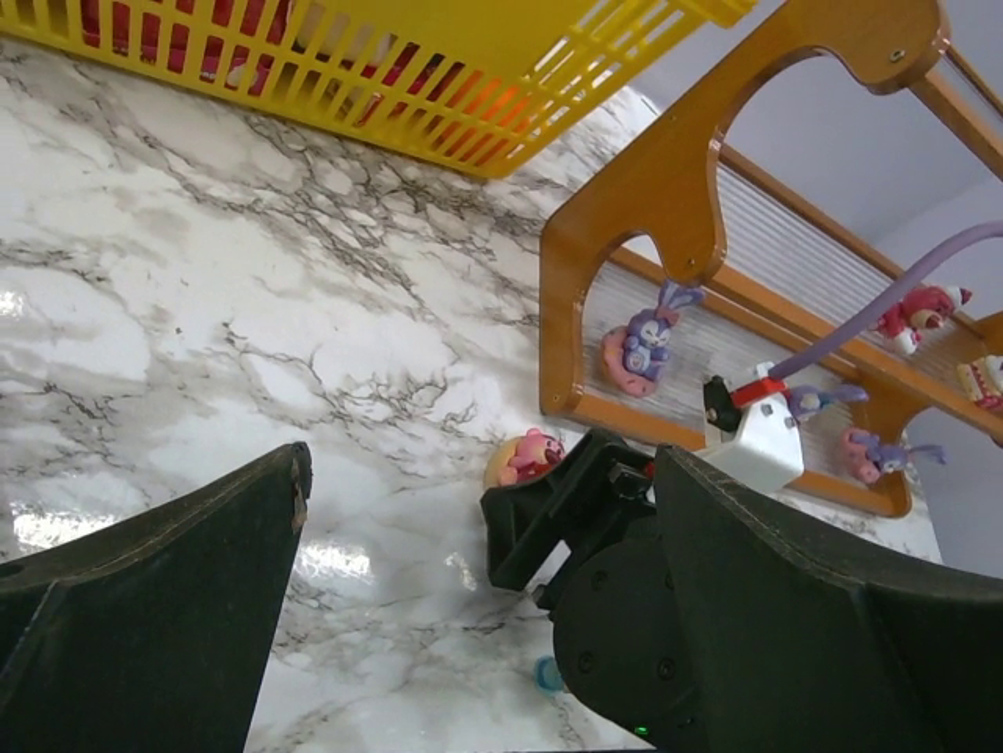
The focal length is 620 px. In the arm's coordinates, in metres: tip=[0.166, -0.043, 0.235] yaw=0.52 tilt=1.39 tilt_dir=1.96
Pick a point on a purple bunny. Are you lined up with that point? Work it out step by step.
Purple bunny: pixel (649, 328)
Going straight down, the gripper lands at: (251, 586)
Gap right in the image ≈ 0.250 m
Gap up in the image ≈ 0.207 m
Image right, in the arm's axes = (cos(yaw), sin(yaw)) = (cos(0.52), sin(0.52)) = (0.868, 0.497)
Image up, in the arm's axes = (-sin(yaw), cos(yaw)) = (-0.497, 0.868)
Move = gap right * image right + gap up * image up = 0.250 * (0.868, 0.497) + 0.207 * (-0.497, 0.868) = (0.114, 0.304) m
Target = tip + move = (0.166, -0.043) + (0.114, 0.304) = (0.280, 0.261) m
Length of the move = sqrt(0.114^2 + 0.304^2) = 0.325 m
Lined up (within 0.02 m)? 0.325 >= 0.02, so no
